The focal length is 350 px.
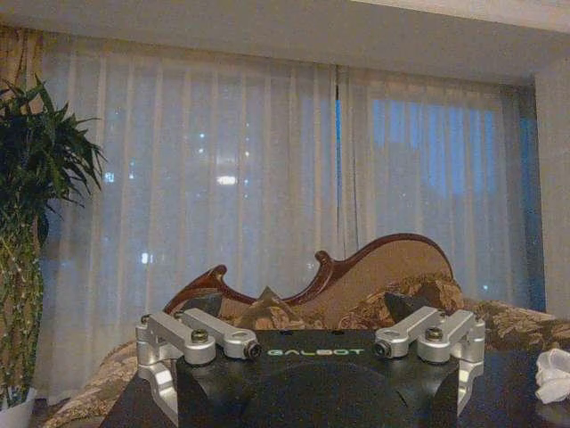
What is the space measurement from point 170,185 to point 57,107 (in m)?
0.878

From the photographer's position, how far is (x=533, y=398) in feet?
1.688

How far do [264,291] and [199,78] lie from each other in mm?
1693

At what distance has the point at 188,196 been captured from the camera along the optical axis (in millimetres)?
2491

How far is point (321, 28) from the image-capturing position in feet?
6.774

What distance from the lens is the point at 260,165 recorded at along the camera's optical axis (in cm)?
259.3

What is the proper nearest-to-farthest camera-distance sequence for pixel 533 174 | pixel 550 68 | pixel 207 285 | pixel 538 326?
pixel 538 326 → pixel 207 285 → pixel 550 68 → pixel 533 174

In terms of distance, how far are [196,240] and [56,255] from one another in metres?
0.896

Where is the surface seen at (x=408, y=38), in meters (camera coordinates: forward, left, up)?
(2.141, -0.749, 1.103)

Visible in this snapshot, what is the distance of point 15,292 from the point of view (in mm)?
1660

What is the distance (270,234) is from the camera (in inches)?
101.91

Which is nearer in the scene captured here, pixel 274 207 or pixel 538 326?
pixel 538 326

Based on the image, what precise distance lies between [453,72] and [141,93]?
2281 millimetres

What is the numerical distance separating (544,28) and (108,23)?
2556mm

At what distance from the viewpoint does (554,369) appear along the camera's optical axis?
0.554 meters

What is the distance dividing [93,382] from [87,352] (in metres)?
1.492

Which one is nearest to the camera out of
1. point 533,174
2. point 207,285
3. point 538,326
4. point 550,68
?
point 538,326

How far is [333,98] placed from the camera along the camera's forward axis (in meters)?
2.738

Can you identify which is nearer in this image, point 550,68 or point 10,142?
point 10,142

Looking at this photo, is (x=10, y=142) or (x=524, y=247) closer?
(x=10, y=142)

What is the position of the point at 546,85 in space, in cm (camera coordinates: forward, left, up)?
(242.6, -181.4, 92.9)

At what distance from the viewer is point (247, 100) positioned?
2596 millimetres

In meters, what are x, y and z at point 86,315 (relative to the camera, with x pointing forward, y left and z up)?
(2.294, 1.315, -0.638)
